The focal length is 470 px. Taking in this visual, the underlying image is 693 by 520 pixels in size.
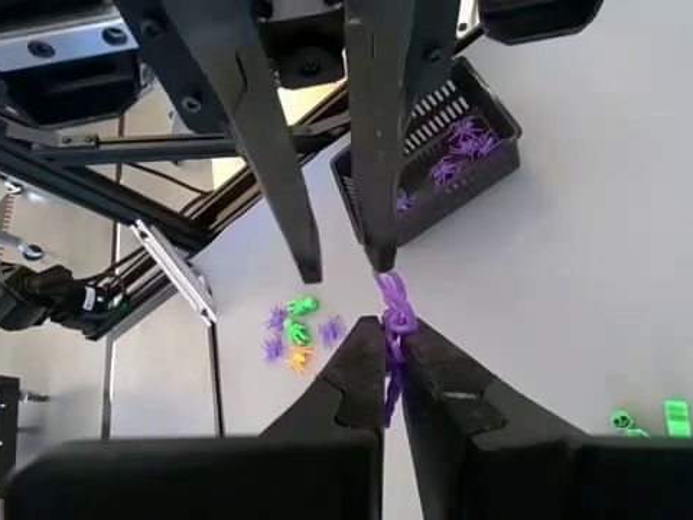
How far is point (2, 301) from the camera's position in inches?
24.13

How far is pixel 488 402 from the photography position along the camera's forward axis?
64 millimetres

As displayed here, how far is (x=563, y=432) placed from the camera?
58mm

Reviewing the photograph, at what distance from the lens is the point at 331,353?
0.45 m

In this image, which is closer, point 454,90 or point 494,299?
point 494,299

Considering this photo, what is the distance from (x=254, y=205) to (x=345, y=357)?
52.3 cm

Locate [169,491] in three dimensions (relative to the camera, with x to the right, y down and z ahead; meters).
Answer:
(-0.013, 0.018, 0.036)

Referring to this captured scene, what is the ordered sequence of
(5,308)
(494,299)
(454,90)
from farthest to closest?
(5,308)
(454,90)
(494,299)

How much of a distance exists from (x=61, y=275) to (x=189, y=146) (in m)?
0.33

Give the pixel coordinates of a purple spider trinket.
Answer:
[396,306]

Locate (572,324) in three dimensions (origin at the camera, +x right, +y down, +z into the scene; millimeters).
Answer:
(159, 45, 329)

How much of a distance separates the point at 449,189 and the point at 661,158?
0.492ft

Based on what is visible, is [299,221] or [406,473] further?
[406,473]

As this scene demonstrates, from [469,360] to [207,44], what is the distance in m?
0.10

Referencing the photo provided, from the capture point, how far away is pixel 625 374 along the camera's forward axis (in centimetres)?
29.9

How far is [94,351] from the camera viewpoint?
7.411 ft

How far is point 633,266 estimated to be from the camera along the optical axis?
31.8 centimetres

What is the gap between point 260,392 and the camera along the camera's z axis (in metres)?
0.48
